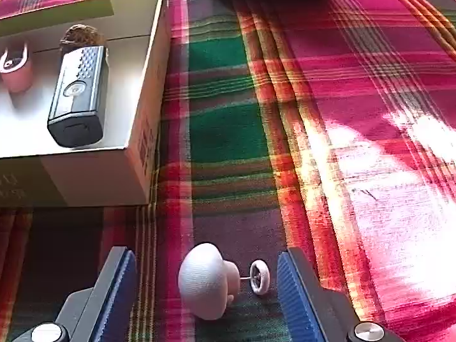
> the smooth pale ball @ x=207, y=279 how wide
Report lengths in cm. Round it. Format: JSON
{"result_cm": 2}
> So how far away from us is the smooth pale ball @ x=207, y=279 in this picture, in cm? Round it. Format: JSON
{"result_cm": 12}
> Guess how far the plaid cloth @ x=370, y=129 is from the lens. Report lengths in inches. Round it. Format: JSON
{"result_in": 7}
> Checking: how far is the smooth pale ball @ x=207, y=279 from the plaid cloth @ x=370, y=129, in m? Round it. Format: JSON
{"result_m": 0.12}
